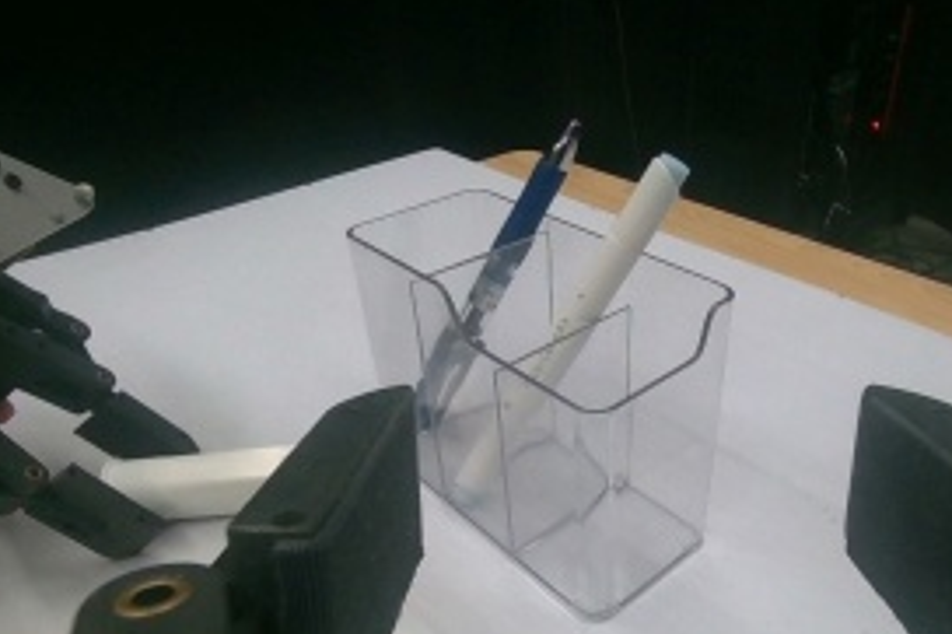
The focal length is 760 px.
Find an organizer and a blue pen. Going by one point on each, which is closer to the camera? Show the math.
Organizer: pixel (586, 492), depth ≈ 21.8 cm
Blue pen: pixel (449, 359), depth ≈ 24.5 cm
Comparison: 21.8 < 24.5
Answer: organizer
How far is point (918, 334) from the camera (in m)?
0.398
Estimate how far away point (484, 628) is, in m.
0.251
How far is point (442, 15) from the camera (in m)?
1.102
